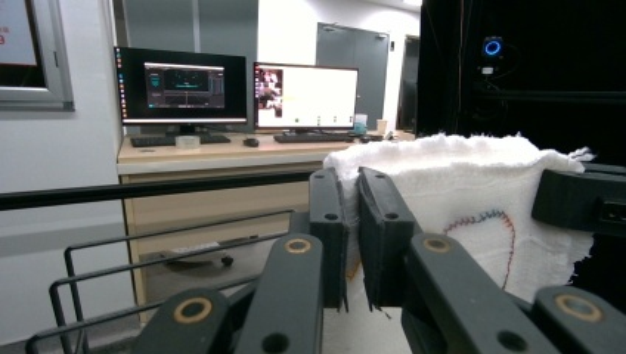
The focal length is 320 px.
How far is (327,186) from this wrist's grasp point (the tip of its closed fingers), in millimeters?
21

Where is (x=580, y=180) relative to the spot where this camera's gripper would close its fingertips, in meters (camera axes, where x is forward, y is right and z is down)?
(0.014, 0.098, -0.006)

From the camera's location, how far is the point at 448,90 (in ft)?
4.668

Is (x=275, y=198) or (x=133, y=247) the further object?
(x=275, y=198)

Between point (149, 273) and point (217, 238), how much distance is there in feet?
1.895

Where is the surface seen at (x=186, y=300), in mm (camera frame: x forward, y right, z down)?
(57, -23, 22)

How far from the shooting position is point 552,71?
4.008 ft

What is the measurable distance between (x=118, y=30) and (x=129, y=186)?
1.079 m

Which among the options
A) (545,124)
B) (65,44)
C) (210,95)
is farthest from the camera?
(210,95)

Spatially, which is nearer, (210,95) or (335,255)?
(335,255)

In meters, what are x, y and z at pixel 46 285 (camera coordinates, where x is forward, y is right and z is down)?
(1.154, -0.969, 0.394)

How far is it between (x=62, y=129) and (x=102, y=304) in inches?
27.38

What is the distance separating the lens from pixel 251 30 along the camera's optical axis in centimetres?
185.4

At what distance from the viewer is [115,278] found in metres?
1.257

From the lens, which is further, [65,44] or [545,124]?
[545,124]

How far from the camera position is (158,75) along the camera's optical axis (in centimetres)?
151.2

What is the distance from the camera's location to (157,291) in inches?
62.38

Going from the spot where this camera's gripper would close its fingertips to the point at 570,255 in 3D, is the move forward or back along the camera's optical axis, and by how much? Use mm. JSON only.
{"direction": "forward", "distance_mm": 31}

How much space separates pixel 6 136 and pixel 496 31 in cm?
184.2

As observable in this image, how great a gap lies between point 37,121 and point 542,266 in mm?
1342

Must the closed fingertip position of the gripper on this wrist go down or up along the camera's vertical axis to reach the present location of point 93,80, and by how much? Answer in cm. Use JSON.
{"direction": "up", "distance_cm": 33.3}

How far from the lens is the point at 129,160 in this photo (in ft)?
3.891

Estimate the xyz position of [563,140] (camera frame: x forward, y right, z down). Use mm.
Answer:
(1209, 950, -138)

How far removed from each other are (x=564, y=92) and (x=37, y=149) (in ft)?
6.007

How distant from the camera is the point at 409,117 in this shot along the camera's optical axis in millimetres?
2422

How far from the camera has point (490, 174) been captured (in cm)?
12.1

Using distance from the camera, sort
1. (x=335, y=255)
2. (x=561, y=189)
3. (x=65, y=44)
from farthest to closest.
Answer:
(x=65, y=44) → (x=561, y=189) → (x=335, y=255)
